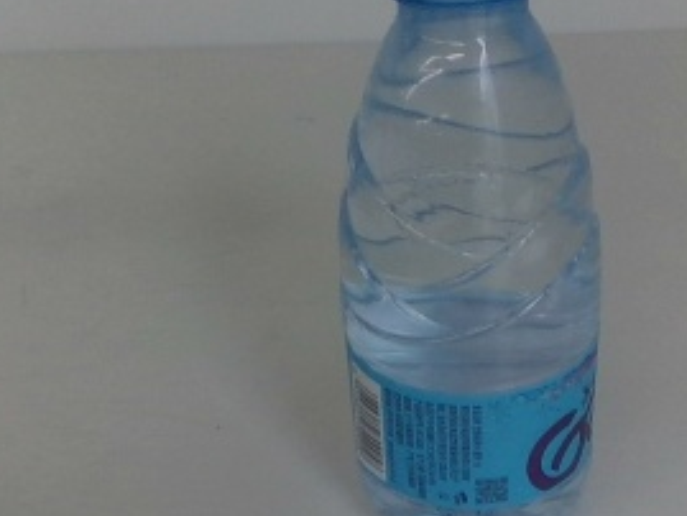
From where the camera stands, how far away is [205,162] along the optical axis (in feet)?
1.674

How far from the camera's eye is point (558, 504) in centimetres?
29.7

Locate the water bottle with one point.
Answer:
[468, 236]

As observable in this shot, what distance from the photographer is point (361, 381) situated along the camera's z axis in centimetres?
29.0

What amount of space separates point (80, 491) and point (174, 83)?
0.949ft

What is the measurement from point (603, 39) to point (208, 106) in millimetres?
208

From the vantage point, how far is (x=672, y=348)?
37.8cm

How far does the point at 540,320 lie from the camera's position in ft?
0.866

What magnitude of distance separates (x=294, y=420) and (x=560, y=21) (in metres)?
0.336

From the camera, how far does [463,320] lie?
0.263m

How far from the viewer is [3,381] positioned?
0.386m

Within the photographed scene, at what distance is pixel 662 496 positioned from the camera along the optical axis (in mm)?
320

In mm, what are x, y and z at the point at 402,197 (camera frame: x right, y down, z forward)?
(13, -13, 256)

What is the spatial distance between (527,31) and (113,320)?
0.219m

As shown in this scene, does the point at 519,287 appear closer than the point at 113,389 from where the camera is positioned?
Yes

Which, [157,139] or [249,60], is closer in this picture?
[157,139]

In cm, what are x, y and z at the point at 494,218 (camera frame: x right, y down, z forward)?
(3.3, -0.9, 25.1)
